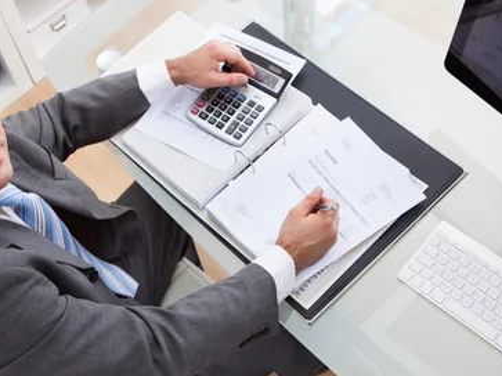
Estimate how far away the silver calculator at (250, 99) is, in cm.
135.7
